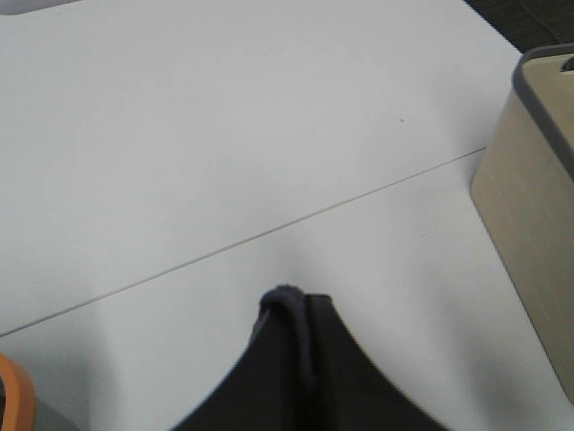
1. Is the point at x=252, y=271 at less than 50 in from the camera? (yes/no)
yes
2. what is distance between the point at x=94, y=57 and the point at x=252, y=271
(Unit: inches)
18.2 in
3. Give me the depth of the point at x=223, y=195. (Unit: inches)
26.1 in
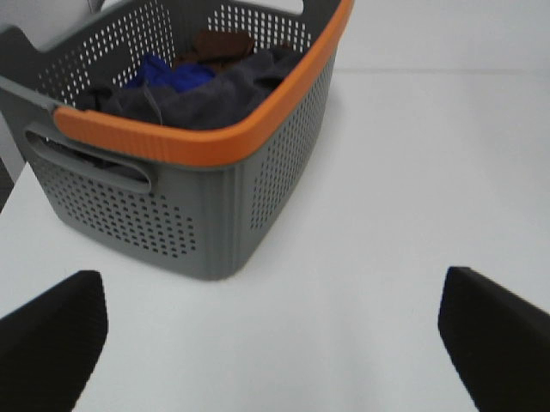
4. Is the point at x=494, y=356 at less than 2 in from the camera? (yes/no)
no
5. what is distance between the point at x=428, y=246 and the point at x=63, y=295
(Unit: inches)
17.6 in
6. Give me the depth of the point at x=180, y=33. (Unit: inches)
24.4 in
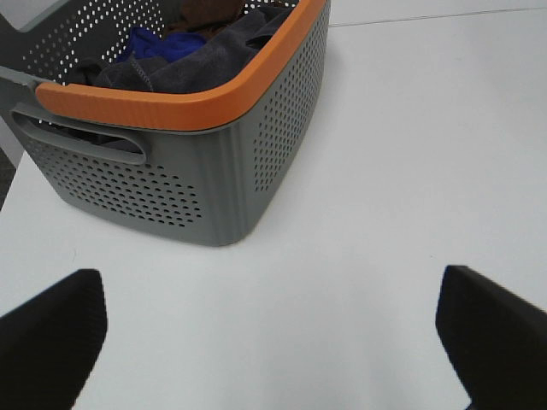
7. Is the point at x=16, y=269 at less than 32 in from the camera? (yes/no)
yes
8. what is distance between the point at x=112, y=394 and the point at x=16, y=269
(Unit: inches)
6.7 in
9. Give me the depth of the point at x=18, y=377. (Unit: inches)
3.2 in
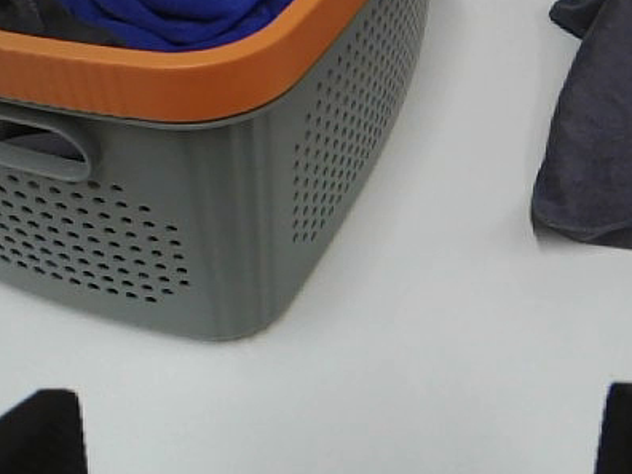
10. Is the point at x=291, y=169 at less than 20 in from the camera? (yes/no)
yes
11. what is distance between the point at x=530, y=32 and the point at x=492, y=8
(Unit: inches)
1.6 in
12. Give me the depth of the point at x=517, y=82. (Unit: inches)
22.6 in
